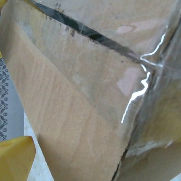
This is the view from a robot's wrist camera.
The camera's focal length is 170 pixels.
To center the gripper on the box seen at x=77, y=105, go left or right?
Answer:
left
